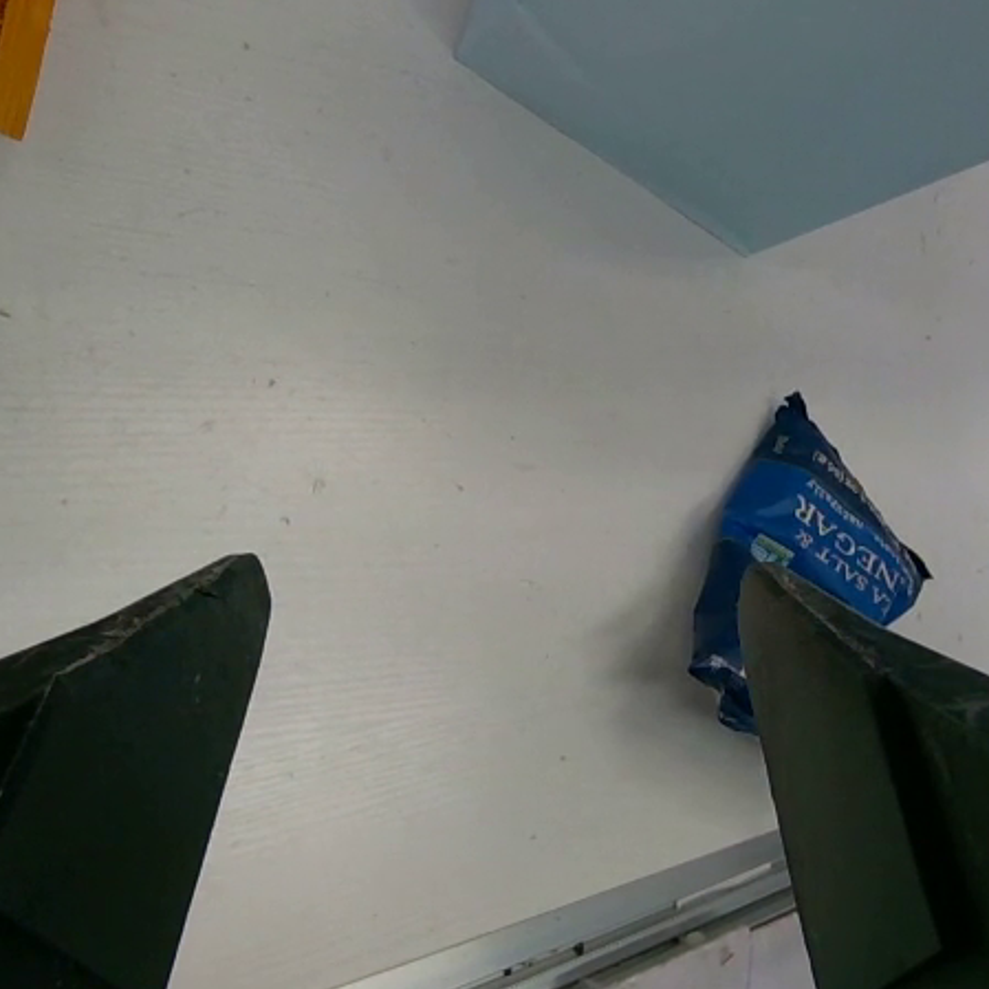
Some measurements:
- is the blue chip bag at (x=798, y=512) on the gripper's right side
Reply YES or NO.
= YES
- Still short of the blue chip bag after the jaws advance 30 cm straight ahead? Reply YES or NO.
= NO
